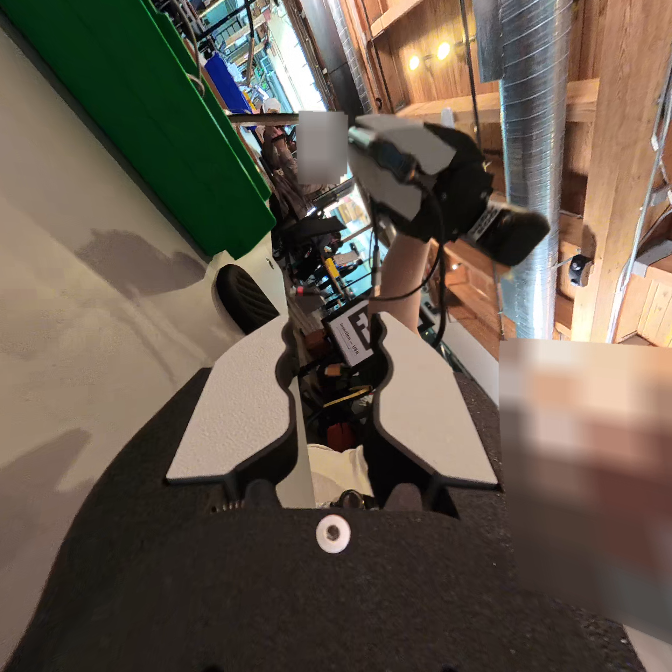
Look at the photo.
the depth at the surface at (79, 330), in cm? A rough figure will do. Relative to the camera, the surface at (79, 330) sits at a depth of 16cm.
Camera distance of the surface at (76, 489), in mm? Along the camera's viewing axis, the surface at (76, 489) is 119mm out.
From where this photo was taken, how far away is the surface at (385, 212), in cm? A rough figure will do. Looking through the camera, the surface at (385, 212) is about 27cm away.
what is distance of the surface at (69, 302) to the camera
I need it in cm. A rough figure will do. From the lens, the surface at (69, 302) is about 16cm away.
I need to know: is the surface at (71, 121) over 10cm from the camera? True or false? True
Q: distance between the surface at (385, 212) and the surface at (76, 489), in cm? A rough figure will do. Measured point to point, the surface at (385, 212) and the surface at (76, 489) are 28cm apart.
